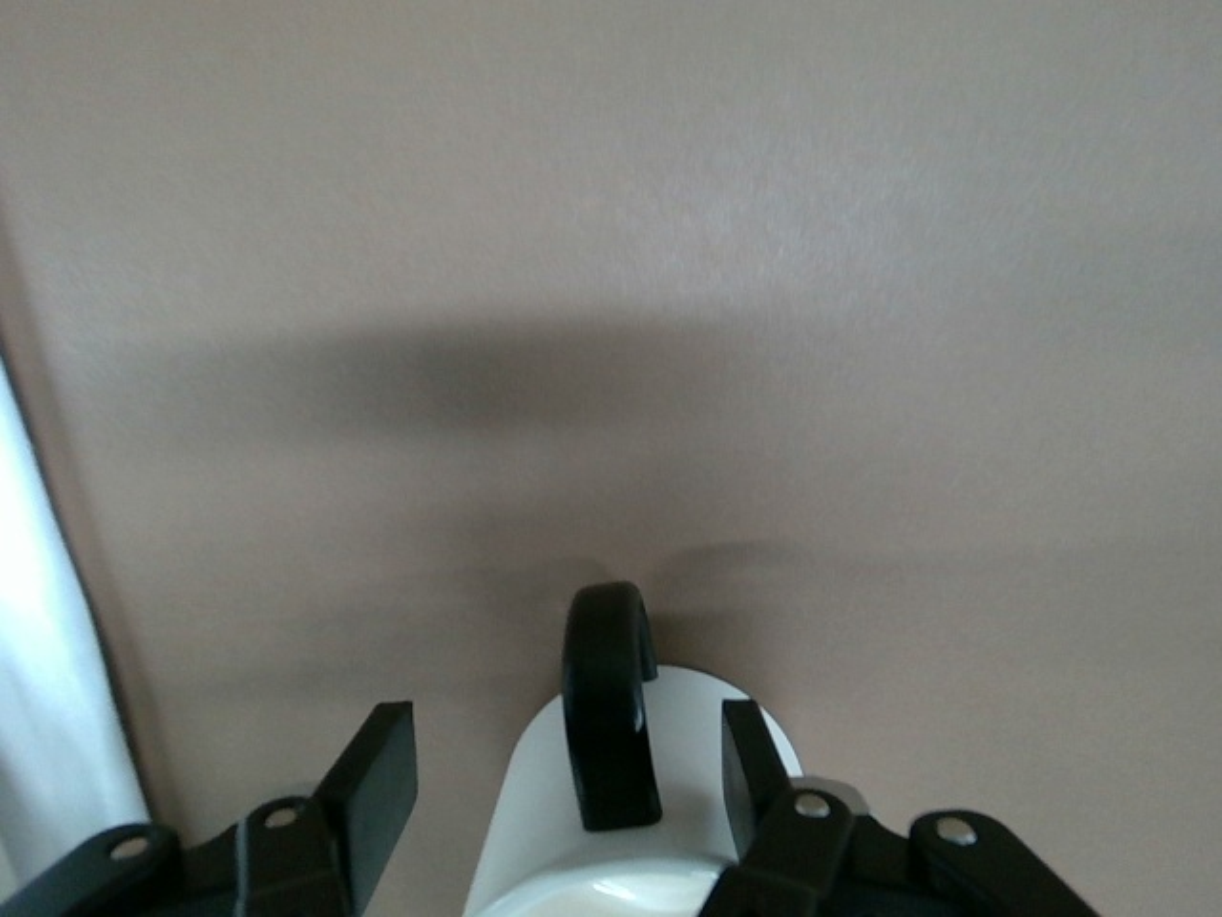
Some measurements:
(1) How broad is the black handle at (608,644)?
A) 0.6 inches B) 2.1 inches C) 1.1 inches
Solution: A) 0.6 inches
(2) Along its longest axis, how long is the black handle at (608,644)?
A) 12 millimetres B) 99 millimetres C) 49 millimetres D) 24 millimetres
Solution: C) 49 millimetres
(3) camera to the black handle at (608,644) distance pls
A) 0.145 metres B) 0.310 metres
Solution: A) 0.145 metres
